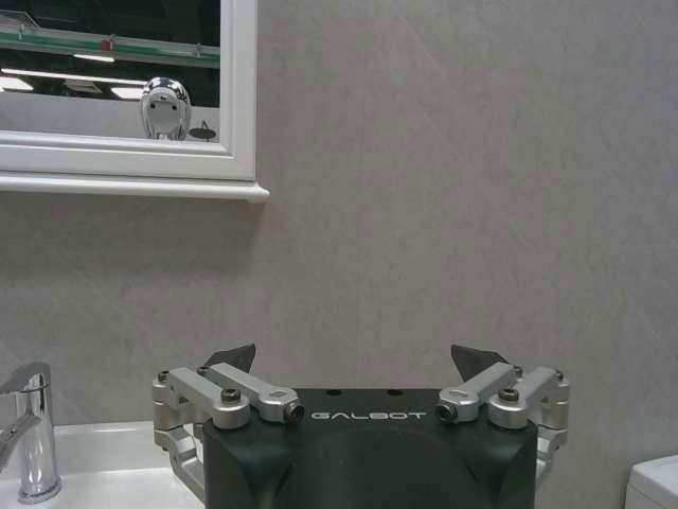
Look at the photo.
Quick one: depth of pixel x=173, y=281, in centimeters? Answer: Close to 63.6 centimeters.
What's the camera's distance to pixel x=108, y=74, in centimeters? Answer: 54.1 centimeters, roughly.
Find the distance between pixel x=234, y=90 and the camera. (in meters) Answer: About 0.529 meters.
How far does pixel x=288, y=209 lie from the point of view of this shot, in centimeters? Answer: I'd estimate 66.0 centimeters.
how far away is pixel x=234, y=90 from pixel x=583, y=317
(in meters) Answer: The distance is about 0.729 meters.
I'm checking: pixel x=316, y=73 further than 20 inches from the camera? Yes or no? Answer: yes
